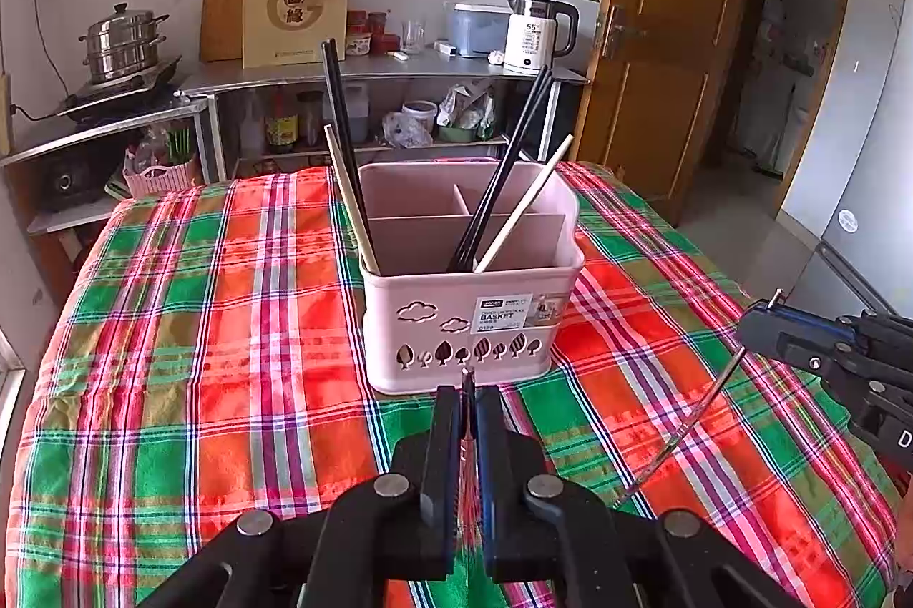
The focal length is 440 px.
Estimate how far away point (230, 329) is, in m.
0.341
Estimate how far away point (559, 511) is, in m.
0.072
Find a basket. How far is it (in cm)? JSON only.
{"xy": [430, 321], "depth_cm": 28.6}
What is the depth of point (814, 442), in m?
0.302
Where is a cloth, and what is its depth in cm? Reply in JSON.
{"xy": [203, 389], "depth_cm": 28.6}
